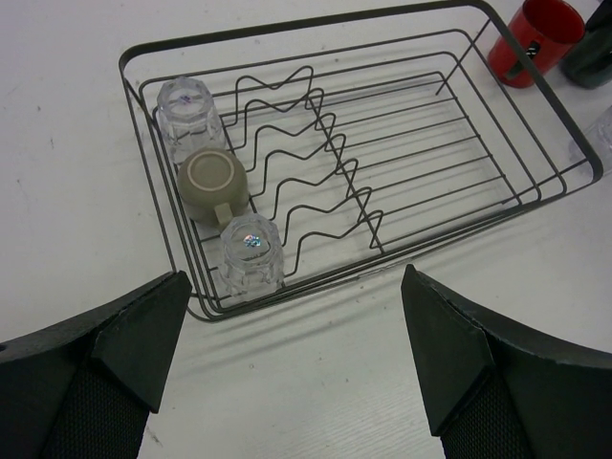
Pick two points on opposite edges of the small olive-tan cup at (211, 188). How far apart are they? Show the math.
Physical size ≈ 6.8 cm
Edge pixels: (185, 210), (241, 164)
Apparent size = sqrt((241 - 185)^2 + (210 - 164)^2) = 72 px
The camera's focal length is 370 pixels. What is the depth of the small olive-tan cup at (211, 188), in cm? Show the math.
Distance from the camera = focal length * physical size / apparent size = 370 * 6.8 / 72 = 34.9 cm
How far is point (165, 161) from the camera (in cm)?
40.3
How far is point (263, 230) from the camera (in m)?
0.306
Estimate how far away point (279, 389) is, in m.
0.347
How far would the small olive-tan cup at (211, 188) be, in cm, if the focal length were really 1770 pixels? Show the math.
Distance from the camera = focal length * physical size / apparent size = 1770 * 6.8 / 72 = 167.2 cm
